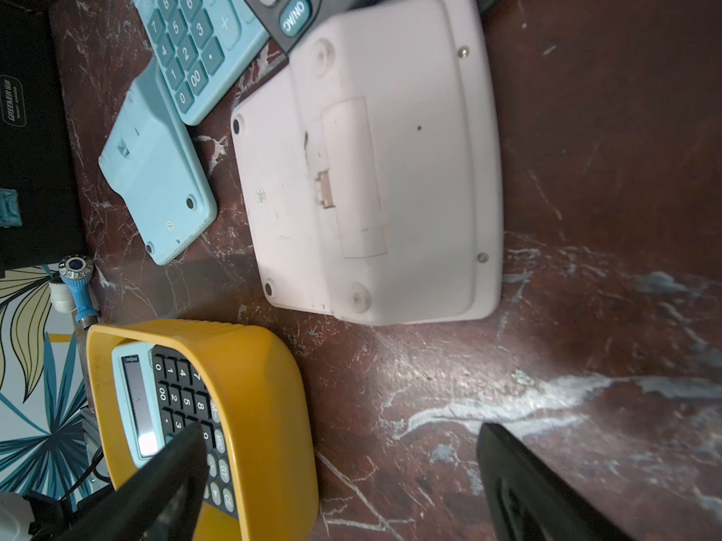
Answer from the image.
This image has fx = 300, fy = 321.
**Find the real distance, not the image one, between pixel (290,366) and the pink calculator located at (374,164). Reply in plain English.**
Somewhere around 132 millimetres.

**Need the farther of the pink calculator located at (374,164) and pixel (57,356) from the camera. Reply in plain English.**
It's pixel (57,356).

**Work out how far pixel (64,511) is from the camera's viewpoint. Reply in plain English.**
Maybe 359 millimetres.

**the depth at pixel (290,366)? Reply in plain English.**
It's roughly 193 millimetres from the lens.

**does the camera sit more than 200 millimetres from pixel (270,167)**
no

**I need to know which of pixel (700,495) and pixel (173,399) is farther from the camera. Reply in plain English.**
pixel (173,399)

